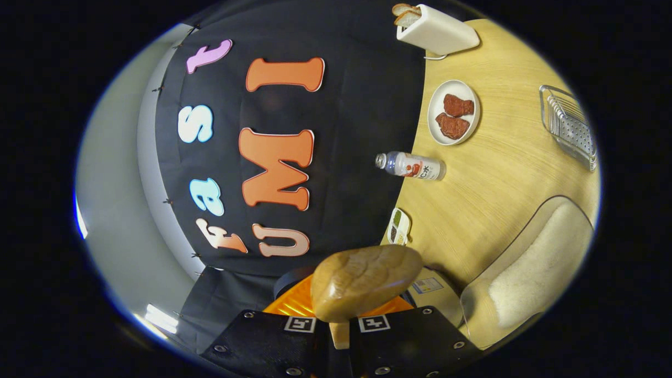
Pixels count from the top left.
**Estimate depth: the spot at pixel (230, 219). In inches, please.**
Roughly 30 in from the viewpoint.

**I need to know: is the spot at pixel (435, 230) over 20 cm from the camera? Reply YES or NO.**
YES.

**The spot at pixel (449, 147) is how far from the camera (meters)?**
About 0.39 m.

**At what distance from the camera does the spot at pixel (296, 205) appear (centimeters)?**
74 cm, roughly.

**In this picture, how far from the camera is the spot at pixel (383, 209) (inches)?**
It's 30 in away.

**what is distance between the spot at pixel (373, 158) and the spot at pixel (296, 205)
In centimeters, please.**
It's about 38 cm.

